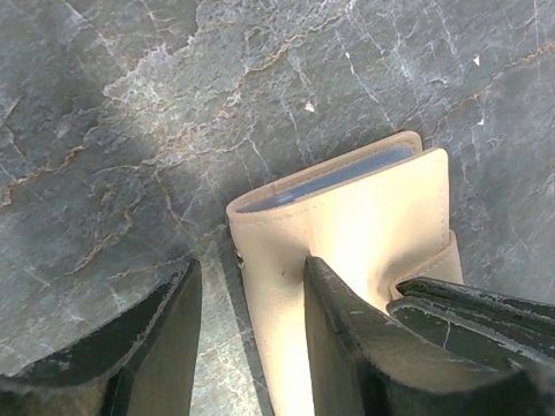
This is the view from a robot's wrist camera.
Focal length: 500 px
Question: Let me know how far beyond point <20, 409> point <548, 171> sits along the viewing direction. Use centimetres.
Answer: 18.3 cm, approximately.

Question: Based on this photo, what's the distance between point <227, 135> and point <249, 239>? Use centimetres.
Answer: approx 3.1 cm

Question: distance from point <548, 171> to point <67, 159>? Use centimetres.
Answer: Straight line: 19.9 cm.

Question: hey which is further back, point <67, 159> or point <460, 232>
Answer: The more distant is point <460, 232>.

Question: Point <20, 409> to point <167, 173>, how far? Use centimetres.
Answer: Straight line: 10.2 cm.

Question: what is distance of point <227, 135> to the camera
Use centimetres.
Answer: That's 14.4 cm.

